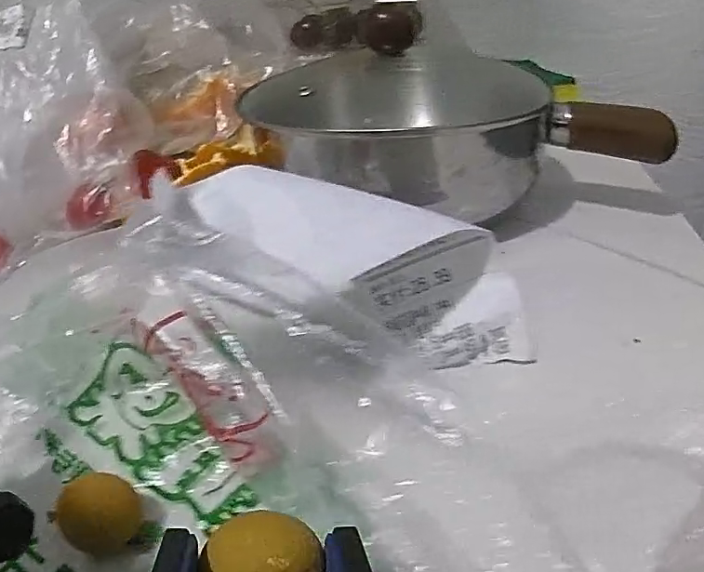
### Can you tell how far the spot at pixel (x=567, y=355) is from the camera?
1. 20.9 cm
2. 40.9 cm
1

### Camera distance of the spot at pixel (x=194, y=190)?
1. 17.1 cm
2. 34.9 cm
1

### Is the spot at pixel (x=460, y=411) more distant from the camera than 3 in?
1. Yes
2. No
1

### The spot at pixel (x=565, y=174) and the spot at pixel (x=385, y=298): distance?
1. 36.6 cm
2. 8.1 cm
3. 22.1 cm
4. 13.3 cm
3

